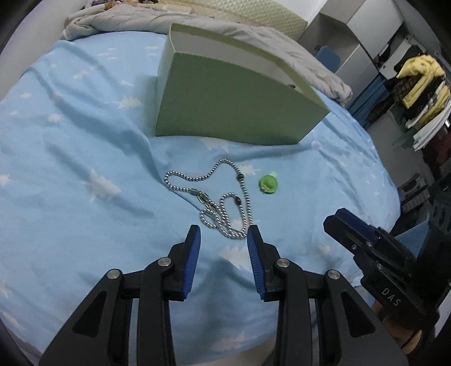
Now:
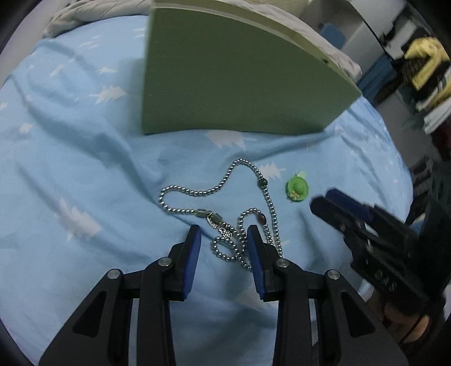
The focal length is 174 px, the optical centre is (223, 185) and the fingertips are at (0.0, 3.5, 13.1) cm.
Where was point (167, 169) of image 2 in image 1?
[171, 159]
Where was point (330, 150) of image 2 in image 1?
[305, 160]
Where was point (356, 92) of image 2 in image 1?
[325, 113]
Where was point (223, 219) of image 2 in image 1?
[209, 198]
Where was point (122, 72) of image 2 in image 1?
[138, 86]
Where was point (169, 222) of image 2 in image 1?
[171, 196]
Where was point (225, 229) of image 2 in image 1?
[210, 204]
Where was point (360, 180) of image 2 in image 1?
[334, 186]
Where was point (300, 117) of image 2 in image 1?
[277, 132]
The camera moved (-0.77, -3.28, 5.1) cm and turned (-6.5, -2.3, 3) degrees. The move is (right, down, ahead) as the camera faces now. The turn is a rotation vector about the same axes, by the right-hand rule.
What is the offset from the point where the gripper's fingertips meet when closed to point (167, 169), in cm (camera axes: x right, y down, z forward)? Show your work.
In image 1: (171, 159)
Lens distortion: small
Corrected for the turn = (171, 159) rotated by (6.5, 2.3, -3) degrees = (176, 141)
Disparity in y = 141 - 169 = -28 px
Pixels from centre = 141 - 185 = -44 px
Depth = (focal length * move down - pixels from centre * move ahead) / disparity = (174 * (-3.28) - (-44) * 5.1) / (-28) = (-570.72 - (-224.4)) / (-28) = -346.32 / (-28) = 12.4 cm
Right of the camera ≈ -4.2 cm
Down from the camera ≈ -1.2 cm
Offset = (right, down, depth) - fingertips = (-4.2, -1.2, 12.4) - (0.0, 3.5, 13.1) = (-4.2, -4.7, -0.7) cm
If I closed now, would that point be between the fingertips? no
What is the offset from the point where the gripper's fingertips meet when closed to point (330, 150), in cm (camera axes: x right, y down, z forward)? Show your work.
In image 1: (305, 160)
Lens distortion: too large to triangulate
Depth by eye ≈ 23.1 cm
Right of the camera ≈ 16.8 cm
Down from the camera ≈ -5.5 cm
Offset = (right, down, depth) - fingertips = (16.8, -5.5, 23.1) - (0.0, 3.5, 13.1) = (16.8, -9.0, 10.0) cm
If I closed now, would that point be between the fingertips? no
